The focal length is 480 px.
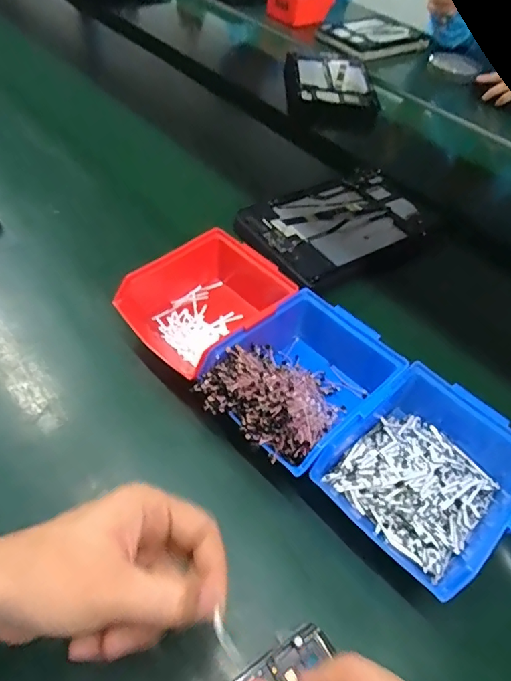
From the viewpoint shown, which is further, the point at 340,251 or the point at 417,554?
the point at 340,251

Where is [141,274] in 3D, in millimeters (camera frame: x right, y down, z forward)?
(-107, -62, 446)

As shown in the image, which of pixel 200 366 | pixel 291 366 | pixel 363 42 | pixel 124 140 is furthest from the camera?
pixel 363 42

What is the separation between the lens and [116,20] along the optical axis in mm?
1251

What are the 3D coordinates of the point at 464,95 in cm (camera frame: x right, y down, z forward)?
(43.8, -51.4, 100.1)

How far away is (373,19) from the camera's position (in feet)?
3.739

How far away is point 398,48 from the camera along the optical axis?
3.580ft

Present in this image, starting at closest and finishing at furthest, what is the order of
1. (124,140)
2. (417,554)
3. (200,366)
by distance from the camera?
(417,554) → (200,366) → (124,140)

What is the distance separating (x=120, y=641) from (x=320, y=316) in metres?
0.321

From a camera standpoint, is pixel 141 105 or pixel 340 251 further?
pixel 141 105

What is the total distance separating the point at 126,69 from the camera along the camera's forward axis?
1.448 meters

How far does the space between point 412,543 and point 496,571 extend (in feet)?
0.259

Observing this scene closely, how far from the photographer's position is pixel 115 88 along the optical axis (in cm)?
149.7

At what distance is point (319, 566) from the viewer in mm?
364

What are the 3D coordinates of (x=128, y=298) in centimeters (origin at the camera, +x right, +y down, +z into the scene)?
(-12.0, -4.0, 45.3)

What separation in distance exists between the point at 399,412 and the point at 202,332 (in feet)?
0.672

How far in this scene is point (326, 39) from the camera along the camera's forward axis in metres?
1.078

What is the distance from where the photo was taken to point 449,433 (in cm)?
42.1

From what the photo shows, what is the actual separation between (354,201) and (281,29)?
0.810 metres

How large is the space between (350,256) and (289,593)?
1.203 feet

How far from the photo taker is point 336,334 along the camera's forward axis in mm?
472

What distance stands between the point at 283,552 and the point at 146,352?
0.227m

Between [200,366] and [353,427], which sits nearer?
[353,427]
